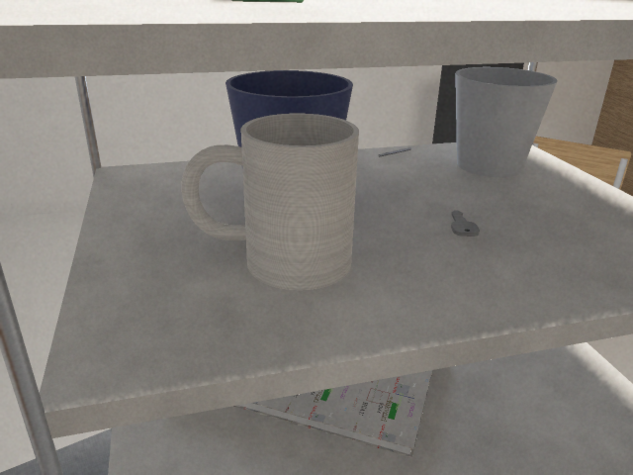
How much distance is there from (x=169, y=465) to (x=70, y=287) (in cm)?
15.9

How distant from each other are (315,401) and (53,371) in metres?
0.23

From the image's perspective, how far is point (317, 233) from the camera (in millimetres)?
298

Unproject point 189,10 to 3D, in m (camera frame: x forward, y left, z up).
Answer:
(0.212, 0.050, 0.090)

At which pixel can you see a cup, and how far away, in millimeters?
(498, 118), 449 millimeters

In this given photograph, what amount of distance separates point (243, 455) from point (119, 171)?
26.3 cm

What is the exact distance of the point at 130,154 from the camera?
358.6cm

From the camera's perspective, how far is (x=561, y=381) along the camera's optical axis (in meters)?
0.47

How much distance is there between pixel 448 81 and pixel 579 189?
7.466 ft

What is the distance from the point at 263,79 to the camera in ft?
1.33

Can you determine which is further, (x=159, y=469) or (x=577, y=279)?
(x=159, y=469)

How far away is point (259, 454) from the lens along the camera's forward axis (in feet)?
1.30

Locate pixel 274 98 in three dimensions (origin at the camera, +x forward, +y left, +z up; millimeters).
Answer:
(336, 26, 87)

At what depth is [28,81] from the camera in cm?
324.4

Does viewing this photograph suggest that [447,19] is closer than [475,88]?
Yes

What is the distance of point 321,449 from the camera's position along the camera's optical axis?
0.40 metres

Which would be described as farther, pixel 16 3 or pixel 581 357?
pixel 581 357

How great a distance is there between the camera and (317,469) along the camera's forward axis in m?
0.39
